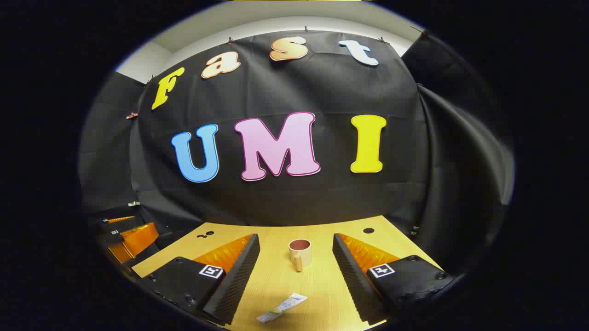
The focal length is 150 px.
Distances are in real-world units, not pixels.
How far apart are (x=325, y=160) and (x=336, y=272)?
527mm

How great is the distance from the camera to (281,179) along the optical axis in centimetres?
68.5

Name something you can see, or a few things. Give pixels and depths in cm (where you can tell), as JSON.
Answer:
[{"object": "toothpaste tube", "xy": [281, 308]}, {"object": "cup", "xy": [300, 252], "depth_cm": 41.7}]

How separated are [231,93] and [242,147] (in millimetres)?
334

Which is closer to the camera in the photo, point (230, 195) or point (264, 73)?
point (264, 73)

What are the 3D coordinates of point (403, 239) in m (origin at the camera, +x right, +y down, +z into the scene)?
(0.465, 0.340, 0.444)

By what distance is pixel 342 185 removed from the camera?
0.690m

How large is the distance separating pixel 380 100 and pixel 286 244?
902 millimetres

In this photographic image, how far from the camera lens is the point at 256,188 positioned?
70.6cm

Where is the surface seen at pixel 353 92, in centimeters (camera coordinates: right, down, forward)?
(27.7, -41.9, 57.7)

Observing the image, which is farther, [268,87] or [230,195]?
[230,195]

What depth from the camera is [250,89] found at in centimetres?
59.6

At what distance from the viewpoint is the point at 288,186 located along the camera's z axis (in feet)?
2.284

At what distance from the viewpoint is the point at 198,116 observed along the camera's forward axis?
2.027 ft

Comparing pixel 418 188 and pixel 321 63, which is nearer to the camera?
pixel 321 63

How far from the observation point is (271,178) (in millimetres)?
686

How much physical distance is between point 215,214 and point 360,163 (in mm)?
869

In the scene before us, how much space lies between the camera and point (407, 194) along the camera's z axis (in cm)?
67.1
